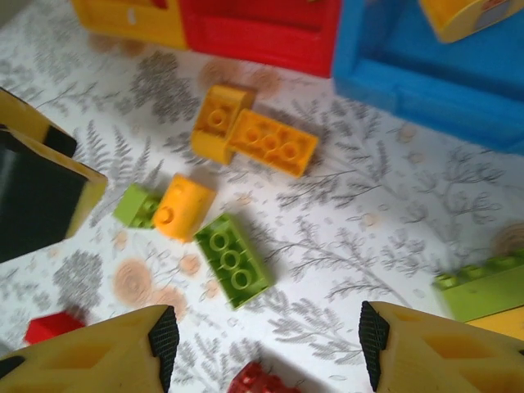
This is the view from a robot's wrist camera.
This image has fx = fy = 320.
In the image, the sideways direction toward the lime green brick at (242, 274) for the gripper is left.
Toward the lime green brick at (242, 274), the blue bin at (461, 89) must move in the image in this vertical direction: down.
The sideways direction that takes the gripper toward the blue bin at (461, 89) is right.
